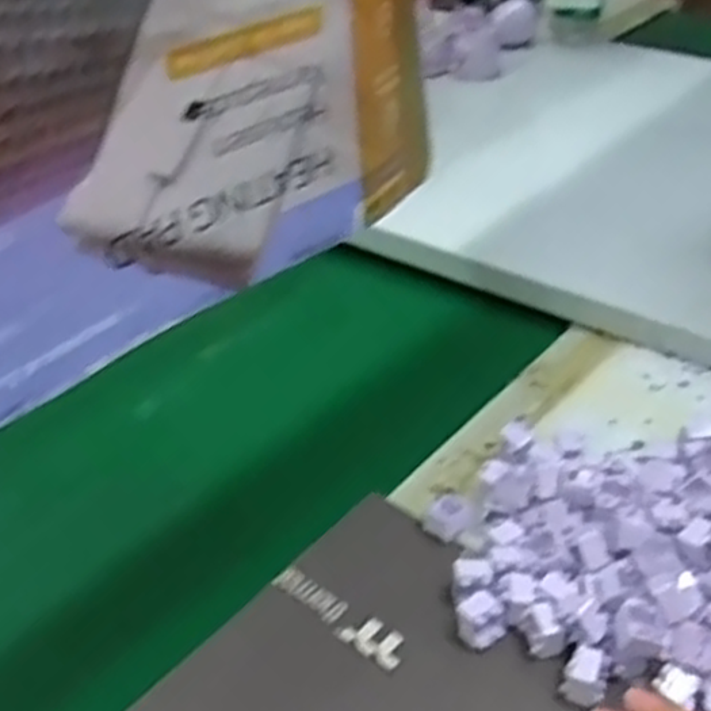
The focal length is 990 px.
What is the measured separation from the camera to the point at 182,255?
355mm

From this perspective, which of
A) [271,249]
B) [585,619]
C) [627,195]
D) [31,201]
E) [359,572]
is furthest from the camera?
[627,195]

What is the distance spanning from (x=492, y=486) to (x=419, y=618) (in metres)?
0.091

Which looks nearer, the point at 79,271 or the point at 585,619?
the point at 79,271

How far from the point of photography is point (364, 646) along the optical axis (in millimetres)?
518

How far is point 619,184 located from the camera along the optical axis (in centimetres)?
112.8

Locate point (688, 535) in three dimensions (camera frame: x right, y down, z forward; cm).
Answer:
(17.6, 9.5, 52.7)

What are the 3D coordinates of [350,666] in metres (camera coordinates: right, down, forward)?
(-0.002, 0.156, 0.511)

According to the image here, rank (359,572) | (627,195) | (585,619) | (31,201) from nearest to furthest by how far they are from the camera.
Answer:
1. (31,201)
2. (585,619)
3. (359,572)
4. (627,195)

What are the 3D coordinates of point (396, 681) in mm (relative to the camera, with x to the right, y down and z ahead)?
(20, 161, 504)

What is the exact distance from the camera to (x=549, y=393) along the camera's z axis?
2.292ft

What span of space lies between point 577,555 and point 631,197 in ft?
2.261

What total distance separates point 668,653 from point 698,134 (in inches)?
29.93

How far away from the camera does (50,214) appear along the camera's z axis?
0.307 meters

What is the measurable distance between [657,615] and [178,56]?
0.350 metres

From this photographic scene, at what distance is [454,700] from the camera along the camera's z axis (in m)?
0.493

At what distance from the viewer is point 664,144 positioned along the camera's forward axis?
1.110 metres

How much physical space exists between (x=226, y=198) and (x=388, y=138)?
92mm

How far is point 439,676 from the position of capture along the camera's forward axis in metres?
0.504

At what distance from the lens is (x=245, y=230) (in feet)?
1.222

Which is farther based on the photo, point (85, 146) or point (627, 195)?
point (627, 195)

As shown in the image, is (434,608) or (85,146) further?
(434,608)

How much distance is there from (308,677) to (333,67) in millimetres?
303
